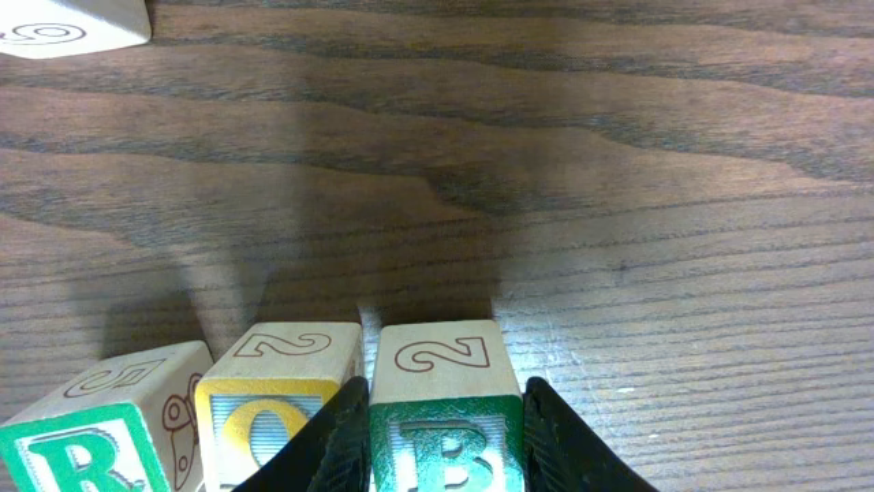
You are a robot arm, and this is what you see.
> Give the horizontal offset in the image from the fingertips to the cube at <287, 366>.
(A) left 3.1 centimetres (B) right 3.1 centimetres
(A)
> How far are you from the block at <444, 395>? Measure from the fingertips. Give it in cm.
1.6 centimetres
